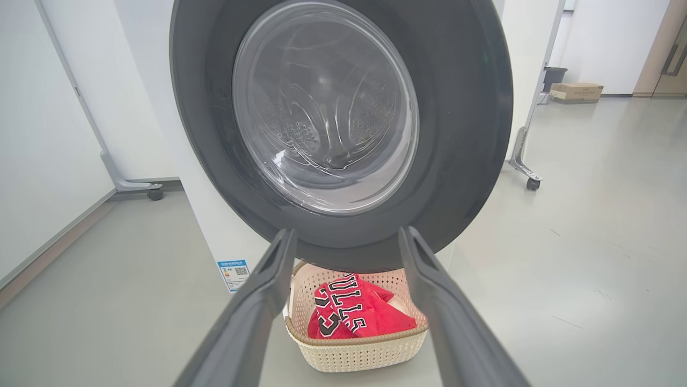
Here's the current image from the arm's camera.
<question>From the camera, how far is the spot at column 168, row 362 in cm? Return JSON.</question>
<answer>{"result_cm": 49}</answer>
<question>depth check: the spot at column 426, row 107 beyond the spot at column 323, row 257? Return JSON.</question>
<answer>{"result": false}</answer>
<question>distance from the spot at column 514, row 203 to the spot at column 323, row 257 in cm? Return JSON.</question>
<answer>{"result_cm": 109}</answer>
<question>Give the depth of the spot at column 493, row 76 relative to the camera. Use cm. Return JSON.</question>
<answer>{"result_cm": 25}</answer>
<question>What's the range from the camera to the spot at column 514, row 203 in cm? Return JSON.</question>
<answer>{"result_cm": 118}</answer>
<question>Can you see whether the spot at column 473, row 179 or the spot at column 321, row 274 is farther from the camera? Return JSON.</question>
<answer>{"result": "spot at column 321, row 274"}</answer>
<question>Can you estimate how far the spot at column 426, row 107 is from the spot at column 473, row 179 in cm? Return JSON.</question>
<answer>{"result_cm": 10}</answer>
